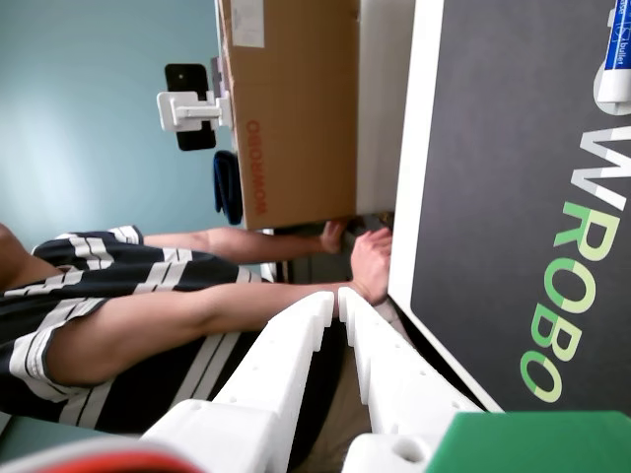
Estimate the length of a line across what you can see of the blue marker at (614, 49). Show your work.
Actual span: about 4.5 cm
Edges: (614, 20), (614, 101)
Span in pixels = 101 - 20 = 81 px
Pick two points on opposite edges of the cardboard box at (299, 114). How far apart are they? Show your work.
Actual span: about 26.4 cm
Edges: (234, 114), (356, 114)
Span in pixels = 356 - 234 = 122 px
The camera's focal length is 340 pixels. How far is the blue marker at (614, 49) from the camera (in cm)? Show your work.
Depth = focal length * actual span / span in pixels = 340 * 4.5 / 81 = 18.9 cm
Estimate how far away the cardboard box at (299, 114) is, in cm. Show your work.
Depth = focal length * actual span / span in pixels = 340 * 26.4 / 122 = 73.6 cm
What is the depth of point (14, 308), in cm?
46.4
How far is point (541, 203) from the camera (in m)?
0.262
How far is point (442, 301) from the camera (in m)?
0.414
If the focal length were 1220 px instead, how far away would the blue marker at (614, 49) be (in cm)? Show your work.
Depth = focal length * actual span / span in pixels = 1220 * 4.5 / 81 = 67.8 cm
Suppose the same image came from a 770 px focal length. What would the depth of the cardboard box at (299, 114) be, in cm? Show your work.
Depth = focal length * actual span / span in pixels = 770 * 26.4 / 122 = 166.6 cm
